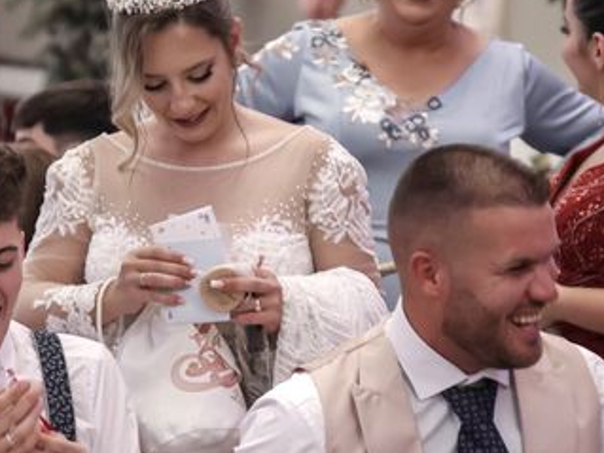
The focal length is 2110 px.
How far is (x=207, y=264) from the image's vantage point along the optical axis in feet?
10.8

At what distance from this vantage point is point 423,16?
415 cm

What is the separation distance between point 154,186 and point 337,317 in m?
0.39

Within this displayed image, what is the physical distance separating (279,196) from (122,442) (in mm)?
622

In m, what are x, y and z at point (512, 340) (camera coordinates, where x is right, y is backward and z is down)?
(0.27, -2.74, 0.15)

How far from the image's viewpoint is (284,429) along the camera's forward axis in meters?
2.72

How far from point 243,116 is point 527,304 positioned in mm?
947

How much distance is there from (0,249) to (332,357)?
20.1 inches

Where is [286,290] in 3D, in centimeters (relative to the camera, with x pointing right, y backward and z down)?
(-2, -335, 10)

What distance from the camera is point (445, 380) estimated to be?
279 cm

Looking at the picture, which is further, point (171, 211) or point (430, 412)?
point (171, 211)

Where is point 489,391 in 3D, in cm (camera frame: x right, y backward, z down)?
(25, -280, 22)

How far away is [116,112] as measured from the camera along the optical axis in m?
3.43

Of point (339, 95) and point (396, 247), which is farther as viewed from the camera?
point (339, 95)

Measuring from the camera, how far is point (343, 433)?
2724 millimetres

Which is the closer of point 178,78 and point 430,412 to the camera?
point 430,412

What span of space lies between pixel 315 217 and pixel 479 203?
2.40 ft

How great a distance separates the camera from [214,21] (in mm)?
3452

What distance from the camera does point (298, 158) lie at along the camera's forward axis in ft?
11.5

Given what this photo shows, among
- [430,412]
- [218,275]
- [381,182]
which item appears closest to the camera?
[430,412]

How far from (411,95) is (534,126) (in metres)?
0.30

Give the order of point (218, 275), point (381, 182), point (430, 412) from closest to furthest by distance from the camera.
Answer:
point (430, 412) < point (218, 275) < point (381, 182)

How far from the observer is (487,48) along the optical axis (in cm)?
427
